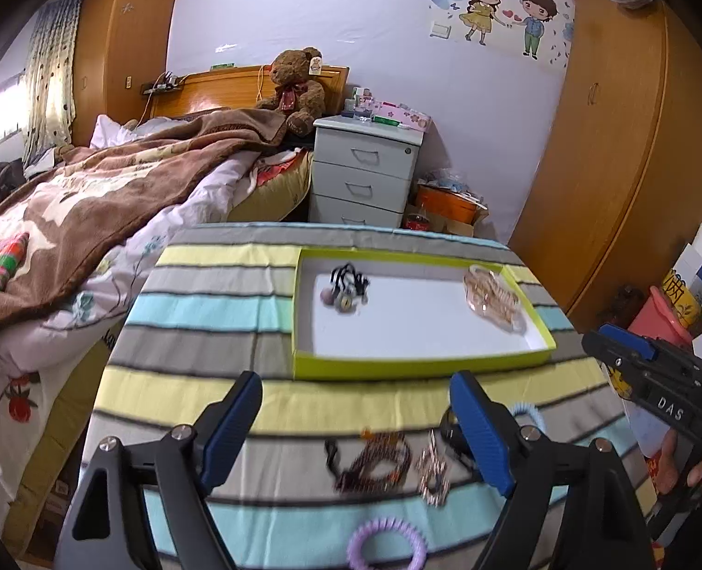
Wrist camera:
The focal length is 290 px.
What's the depth of the table at (197, 303) in this frame?
272 millimeters
What's the depth of the tray at (423, 365) in this frame?
225 millimeters
Checking: how far is the spot at pixel (596, 315) from the tray at (423, 365)?
853 millimeters
Is the spot at pixel (266, 102) nearer the camera than the spot at pixel (510, 332), or is it the reverse?
the spot at pixel (510, 332)
Could you estimate how far the spot at pixel (210, 356) is from the camera?
226 millimeters
How far away from the viewer does the spot at pixel (335, 409) sit?
210 millimeters
When you look at this photo, can you tell me which of the two, the spot at pixel (464, 226) or the spot at pixel (216, 291), is positioned farther away from the camera that took it?
the spot at pixel (464, 226)
